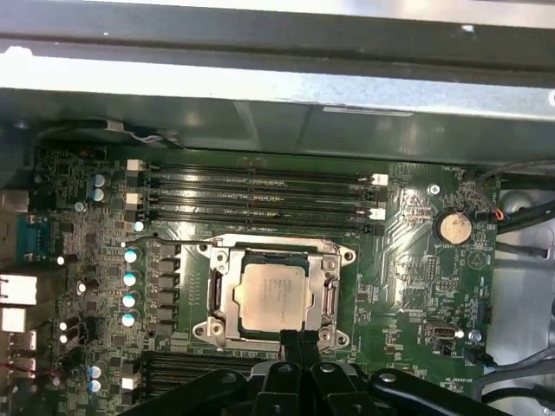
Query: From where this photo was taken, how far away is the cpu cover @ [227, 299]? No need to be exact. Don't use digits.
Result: Two hundred eighteen millimetres
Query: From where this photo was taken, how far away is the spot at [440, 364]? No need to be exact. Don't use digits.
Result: Two hundred twenty-six millimetres
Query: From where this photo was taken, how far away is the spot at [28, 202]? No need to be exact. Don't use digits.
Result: One hundred ninety-nine millimetres
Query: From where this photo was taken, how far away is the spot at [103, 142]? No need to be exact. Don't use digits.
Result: Two hundred eighteen millimetres
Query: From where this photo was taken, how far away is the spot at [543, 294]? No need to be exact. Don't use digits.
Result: Two hundred thirty-eight millimetres
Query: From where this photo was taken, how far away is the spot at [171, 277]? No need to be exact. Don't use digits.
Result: Two hundred eighteen millimetres
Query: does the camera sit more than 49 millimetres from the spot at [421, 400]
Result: Yes
